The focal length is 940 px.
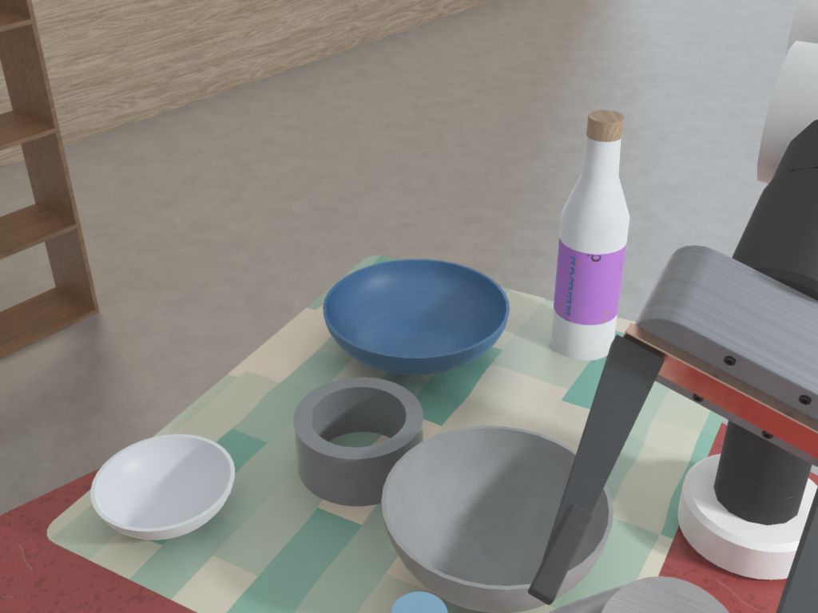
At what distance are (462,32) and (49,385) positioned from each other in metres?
2.723

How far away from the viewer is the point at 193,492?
28.94 inches

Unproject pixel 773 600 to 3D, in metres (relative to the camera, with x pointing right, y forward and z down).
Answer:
(0.251, 0.646, 0.203)

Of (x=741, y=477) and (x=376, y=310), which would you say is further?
(x=376, y=310)

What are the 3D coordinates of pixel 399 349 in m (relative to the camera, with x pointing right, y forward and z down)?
(-0.010, 0.899, 0.041)

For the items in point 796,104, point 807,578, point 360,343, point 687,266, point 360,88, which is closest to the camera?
point 807,578

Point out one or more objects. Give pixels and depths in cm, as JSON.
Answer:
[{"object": "bowl", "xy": [163, 486], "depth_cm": 74.1}]

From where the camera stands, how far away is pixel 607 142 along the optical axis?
787 millimetres

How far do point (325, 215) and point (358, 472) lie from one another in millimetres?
1931

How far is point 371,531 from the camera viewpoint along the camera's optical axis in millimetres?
704

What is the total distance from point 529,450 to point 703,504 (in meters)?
0.130

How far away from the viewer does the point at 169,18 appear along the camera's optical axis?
124.91 inches

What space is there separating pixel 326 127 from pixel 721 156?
1280 millimetres

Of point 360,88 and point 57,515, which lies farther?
point 360,88

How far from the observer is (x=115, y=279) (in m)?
2.305

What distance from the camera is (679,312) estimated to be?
0.401m

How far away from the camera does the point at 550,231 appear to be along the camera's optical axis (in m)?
2.500

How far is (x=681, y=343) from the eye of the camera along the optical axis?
40.7cm
